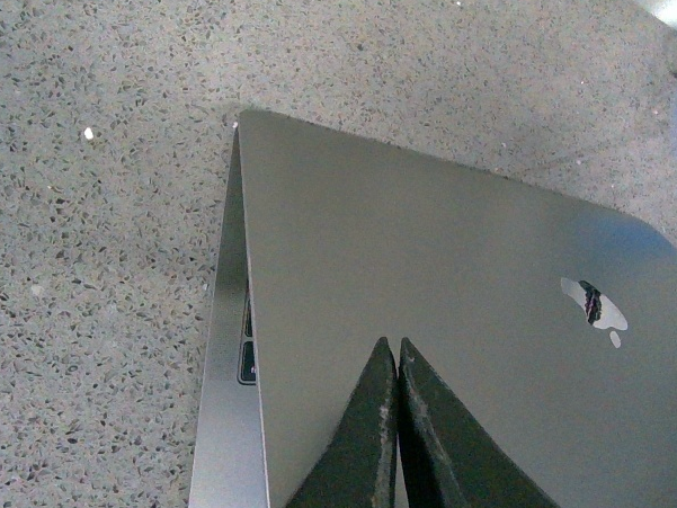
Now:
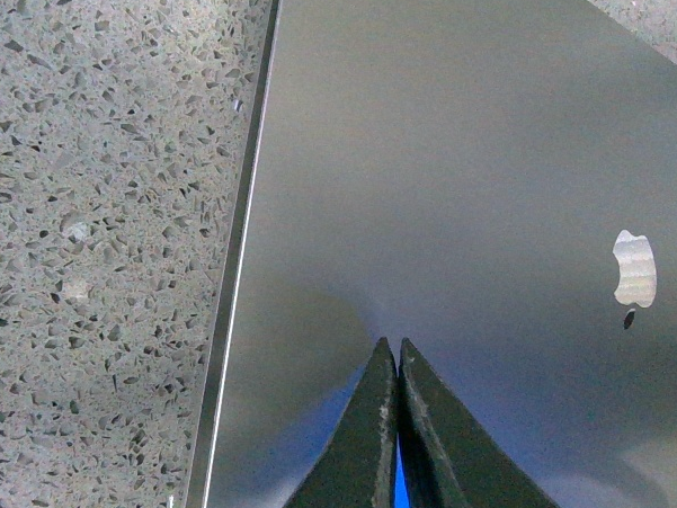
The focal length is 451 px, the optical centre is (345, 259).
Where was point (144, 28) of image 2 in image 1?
[147, 254]
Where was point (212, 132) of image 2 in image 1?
[191, 309]
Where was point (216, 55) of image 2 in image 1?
[191, 261]
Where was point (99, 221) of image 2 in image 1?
[126, 374]
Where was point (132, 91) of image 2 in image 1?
[142, 293]
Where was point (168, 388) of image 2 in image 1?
[171, 471]
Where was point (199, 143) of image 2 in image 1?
[183, 317]
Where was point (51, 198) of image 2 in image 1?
[99, 365]
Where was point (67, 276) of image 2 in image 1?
[109, 409]
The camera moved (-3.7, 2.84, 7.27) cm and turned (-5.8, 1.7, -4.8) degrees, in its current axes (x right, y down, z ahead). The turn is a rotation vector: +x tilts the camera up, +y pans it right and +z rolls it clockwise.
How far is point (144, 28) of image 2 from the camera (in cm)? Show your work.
Same point in image 1: (147, 254)
Lens distortion: small
Corrected for the turn = (147, 254) rotated by (5.8, -1.7, 4.8) degrees = (132, 190)
Parallax in y = 190 - 28 = 162 px
Pixels from centre = 190 - 259 = -69 px
Depth = (focal length * move down - pixels from centre * move ahead) / parallax = (451 * 2.84 - (-69) * 7.27) / 162 = (1280.84 - (-501.63)) / 162 = 1782.47 / 162 = 11.0 cm
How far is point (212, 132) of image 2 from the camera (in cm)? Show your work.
Same point in image 1: (191, 309)
Lens distortion: small
Corrected for the turn = (191, 309) rotated by (5.8, -1.7, 4.8) degrees = (175, 250)
Parallax in y = 250 - 132 = 118 px
Pixels from centre = 250 - 259 = -9 px
Depth = (focal length * move down - pixels from centre * move ahead) / parallax = (451 * 2.84 - (-9) * 7.27) / 118 = (1280.84 - (-65.43)) / 118 = 1346.27 / 118 = 11.4 cm
